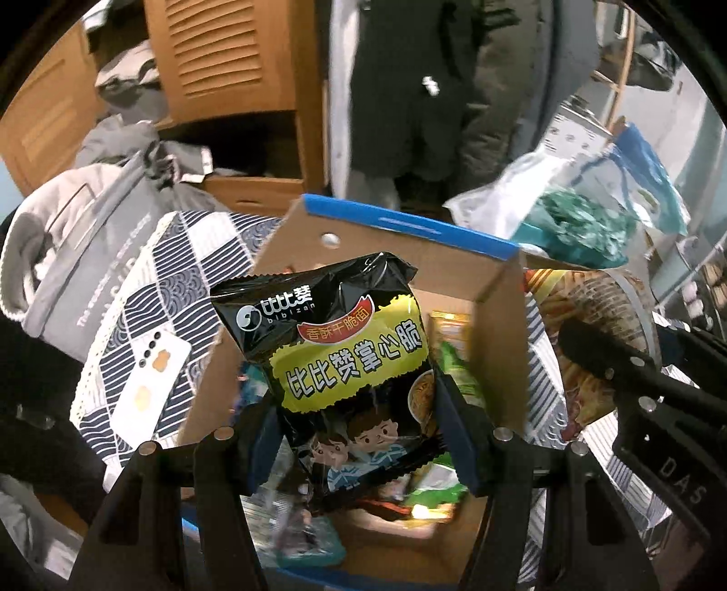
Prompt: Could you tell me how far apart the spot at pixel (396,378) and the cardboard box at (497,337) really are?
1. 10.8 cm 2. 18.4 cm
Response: 2. 18.4 cm

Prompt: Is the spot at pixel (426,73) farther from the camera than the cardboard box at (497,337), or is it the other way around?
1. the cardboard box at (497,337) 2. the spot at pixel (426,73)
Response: 2. the spot at pixel (426,73)

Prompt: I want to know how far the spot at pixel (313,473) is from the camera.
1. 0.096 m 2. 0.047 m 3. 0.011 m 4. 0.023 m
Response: 1. 0.096 m

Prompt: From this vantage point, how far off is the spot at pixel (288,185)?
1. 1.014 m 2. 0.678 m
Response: 2. 0.678 m

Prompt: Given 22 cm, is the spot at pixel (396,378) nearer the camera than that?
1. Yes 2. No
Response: 1. Yes

